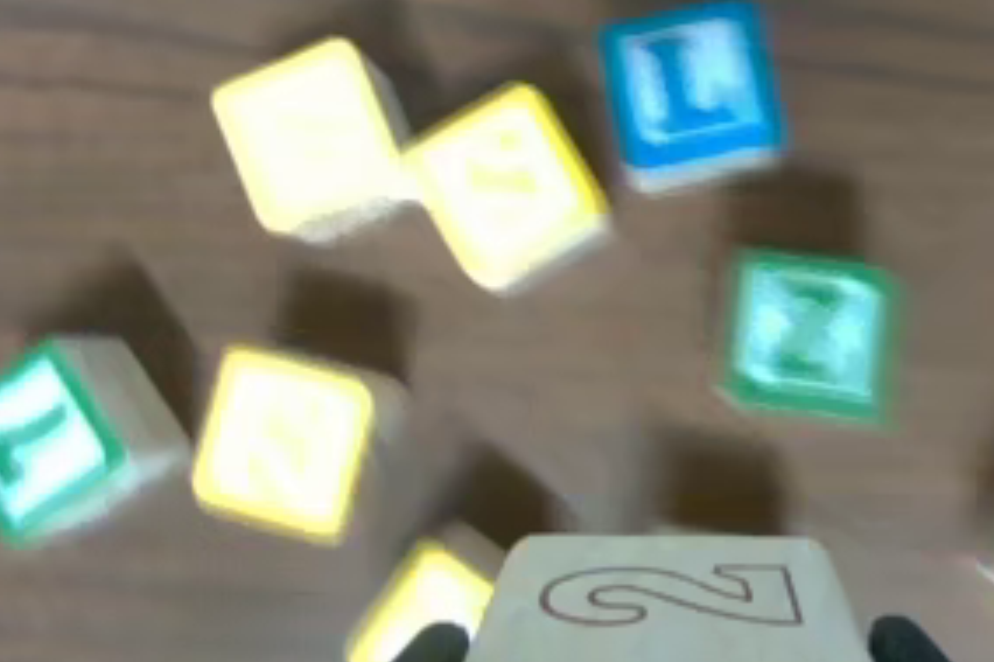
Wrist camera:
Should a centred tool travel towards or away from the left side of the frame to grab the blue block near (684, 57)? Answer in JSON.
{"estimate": "away from"}
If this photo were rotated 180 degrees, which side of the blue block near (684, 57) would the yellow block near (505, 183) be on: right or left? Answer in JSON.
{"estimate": "right"}
